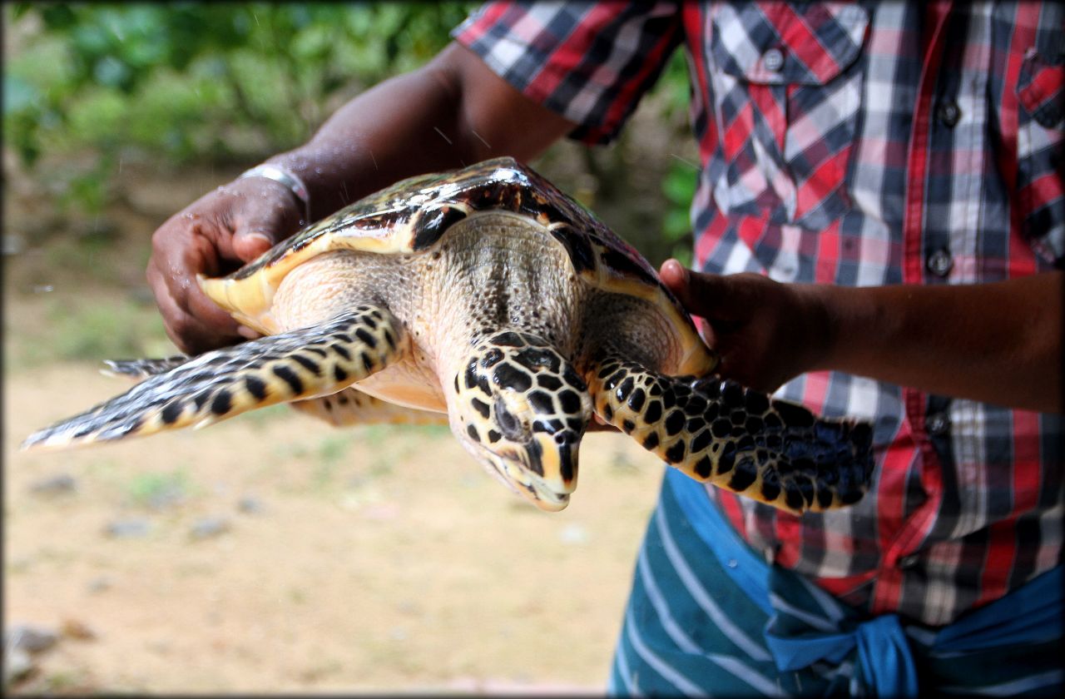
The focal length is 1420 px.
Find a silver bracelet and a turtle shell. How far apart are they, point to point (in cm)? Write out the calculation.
Silver bracelet: pixel (284, 180), depth ≈ 101.0 cm
Turtle shell: pixel (443, 209), depth ≈ 102.7 cm
Gap across the image ≈ 11.4 cm
Depth gap = 102.7 - 101.0 = 1.7 cm
Total distance = √(gap across the image² + depth gap²) = √(11.4² + 1.7²) = 11.5 cm
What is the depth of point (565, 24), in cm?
133.7
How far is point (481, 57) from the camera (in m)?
1.314
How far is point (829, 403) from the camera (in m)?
1.289
